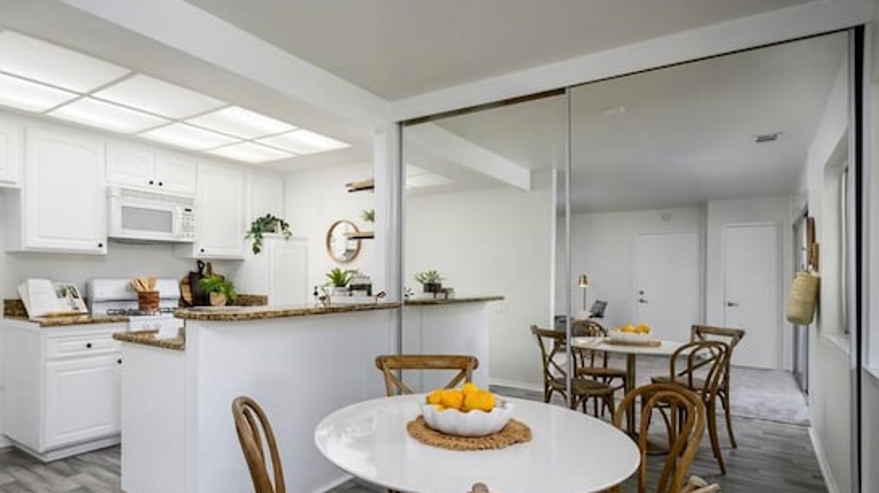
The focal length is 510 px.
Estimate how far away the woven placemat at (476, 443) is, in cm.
157.7
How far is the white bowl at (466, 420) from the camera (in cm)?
157.5
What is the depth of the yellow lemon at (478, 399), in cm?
160.0
